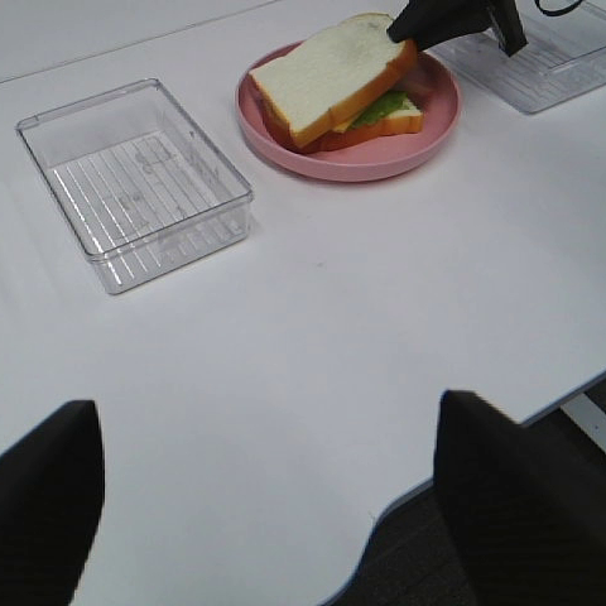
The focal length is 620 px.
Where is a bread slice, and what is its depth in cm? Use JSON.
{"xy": [314, 87], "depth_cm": 55.7}
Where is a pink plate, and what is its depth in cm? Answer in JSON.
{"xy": [385, 157], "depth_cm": 56.3}
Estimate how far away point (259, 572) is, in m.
0.338
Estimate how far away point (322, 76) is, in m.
0.568
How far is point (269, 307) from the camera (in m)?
0.458
